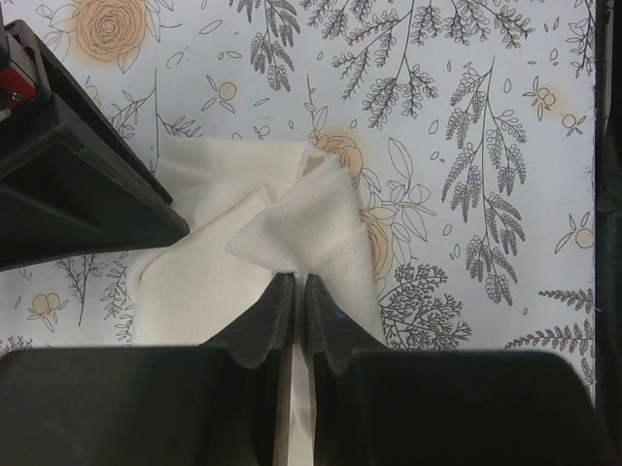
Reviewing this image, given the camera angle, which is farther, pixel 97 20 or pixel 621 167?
pixel 97 20

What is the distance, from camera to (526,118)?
169 mm

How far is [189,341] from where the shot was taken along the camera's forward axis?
0.18 m

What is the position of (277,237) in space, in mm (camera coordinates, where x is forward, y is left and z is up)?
(156, 11, 0)

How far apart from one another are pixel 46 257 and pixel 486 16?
0.688 feet

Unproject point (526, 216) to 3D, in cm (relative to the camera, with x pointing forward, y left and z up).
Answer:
(16.8, -9.9, 0.9)

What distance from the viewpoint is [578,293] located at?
0.537ft

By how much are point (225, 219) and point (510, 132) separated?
0.14m

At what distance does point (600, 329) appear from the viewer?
0.532ft

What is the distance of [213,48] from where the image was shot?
191mm

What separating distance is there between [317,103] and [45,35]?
156mm

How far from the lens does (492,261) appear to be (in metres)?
0.17

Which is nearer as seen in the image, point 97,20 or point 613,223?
point 613,223

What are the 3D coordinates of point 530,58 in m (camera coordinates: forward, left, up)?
(0.169, -0.102, 0.080)

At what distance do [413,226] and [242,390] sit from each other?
142 millimetres

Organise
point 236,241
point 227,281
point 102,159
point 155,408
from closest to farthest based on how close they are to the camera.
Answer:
point 155,408, point 102,159, point 236,241, point 227,281

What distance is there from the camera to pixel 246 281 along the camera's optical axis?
180 mm

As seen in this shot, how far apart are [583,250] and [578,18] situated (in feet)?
0.34

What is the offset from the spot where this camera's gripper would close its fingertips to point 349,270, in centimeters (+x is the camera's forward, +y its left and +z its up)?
(1.9, -2.2, 0.3)

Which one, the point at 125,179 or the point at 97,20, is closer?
the point at 125,179

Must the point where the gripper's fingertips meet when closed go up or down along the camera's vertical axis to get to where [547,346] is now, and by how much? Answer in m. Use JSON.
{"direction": "down", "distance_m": 0.030}

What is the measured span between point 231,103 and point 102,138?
0.07 meters

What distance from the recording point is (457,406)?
0.03 metres

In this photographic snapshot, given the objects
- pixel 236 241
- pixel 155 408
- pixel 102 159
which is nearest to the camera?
pixel 155 408

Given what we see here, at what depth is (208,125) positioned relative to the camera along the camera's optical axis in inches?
7.48

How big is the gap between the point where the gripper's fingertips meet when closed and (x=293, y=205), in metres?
0.03

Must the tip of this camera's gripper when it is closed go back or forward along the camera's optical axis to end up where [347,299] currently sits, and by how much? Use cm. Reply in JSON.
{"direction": "forward", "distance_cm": 1.9}
